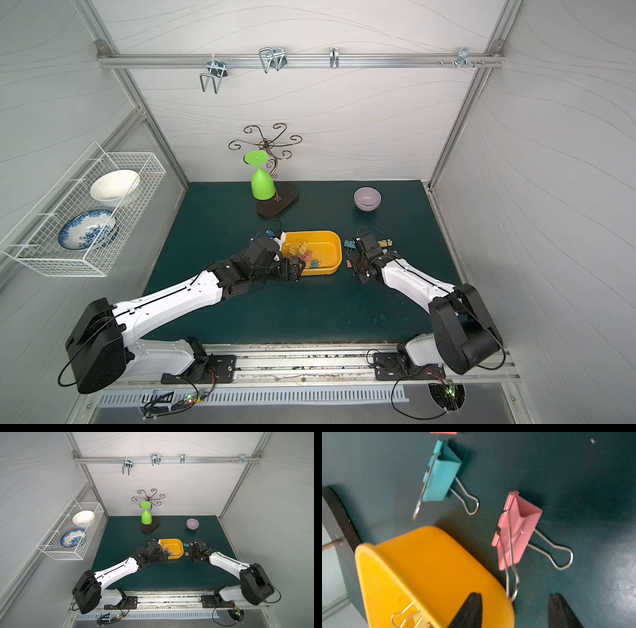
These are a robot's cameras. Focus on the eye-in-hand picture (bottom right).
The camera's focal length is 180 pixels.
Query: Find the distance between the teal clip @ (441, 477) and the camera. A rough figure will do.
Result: 155 mm from the camera.
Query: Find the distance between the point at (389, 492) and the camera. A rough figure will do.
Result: 259 mm from the camera.
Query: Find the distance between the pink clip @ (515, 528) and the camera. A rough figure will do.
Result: 121 mm from the camera.
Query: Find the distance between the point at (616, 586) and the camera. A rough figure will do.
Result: 108 mm from the camera.
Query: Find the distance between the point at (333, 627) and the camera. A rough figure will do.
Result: 741 mm from the camera.
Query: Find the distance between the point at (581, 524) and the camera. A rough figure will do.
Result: 106 mm from the camera.
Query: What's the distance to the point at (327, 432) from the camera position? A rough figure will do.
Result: Approximately 318 mm.
